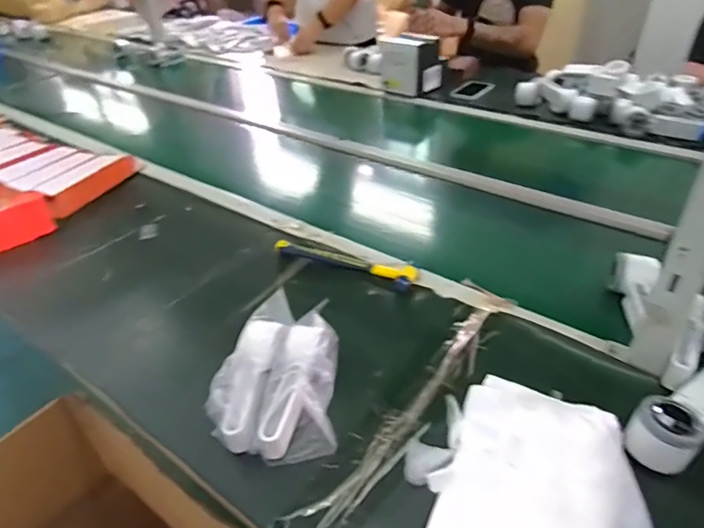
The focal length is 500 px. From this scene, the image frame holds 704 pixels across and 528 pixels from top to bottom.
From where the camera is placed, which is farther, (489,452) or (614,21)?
(614,21)

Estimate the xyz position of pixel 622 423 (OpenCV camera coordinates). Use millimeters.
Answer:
(288, 170, 531)

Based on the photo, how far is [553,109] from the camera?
4.232 ft

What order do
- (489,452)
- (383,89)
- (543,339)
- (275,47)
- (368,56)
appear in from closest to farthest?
(489,452)
(543,339)
(383,89)
(368,56)
(275,47)

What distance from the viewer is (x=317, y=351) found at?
597mm

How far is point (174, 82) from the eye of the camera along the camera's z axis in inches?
80.92

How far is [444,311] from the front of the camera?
732 mm

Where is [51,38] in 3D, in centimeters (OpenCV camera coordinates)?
(-140.8, -105.6, 233.7)

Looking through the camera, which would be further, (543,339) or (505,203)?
(505,203)

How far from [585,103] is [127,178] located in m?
1.087

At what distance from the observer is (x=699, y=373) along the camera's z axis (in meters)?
0.573

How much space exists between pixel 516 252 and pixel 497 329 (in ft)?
4.598

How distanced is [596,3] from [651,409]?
7.814 feet

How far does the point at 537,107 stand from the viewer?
1.333 meters

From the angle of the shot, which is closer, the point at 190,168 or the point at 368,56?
the point at 368,56

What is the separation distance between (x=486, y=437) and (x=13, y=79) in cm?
237.7

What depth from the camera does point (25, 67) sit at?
2.084 metres

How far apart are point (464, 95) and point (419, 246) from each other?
1.145 metres

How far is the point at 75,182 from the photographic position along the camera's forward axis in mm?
1019

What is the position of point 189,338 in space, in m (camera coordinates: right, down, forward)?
(-0.241, 0.111, 0.741)

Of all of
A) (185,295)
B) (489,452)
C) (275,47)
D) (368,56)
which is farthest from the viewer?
(275,47)

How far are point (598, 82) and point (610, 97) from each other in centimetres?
7.3

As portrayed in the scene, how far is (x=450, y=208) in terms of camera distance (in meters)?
2.311
